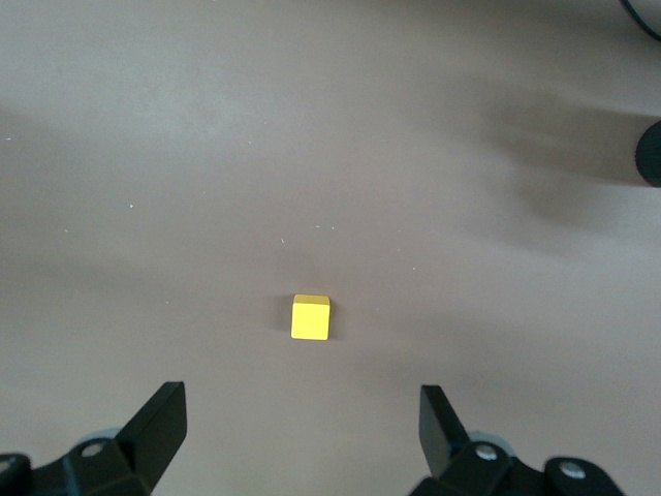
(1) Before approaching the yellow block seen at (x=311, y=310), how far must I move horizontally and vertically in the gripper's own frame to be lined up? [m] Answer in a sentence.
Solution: You'd move 0.015 meters to the left and 0.065 meters down.
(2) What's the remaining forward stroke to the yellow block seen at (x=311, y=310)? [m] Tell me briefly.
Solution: 0.369 meters.
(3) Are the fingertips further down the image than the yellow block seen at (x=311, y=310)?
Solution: Yes.
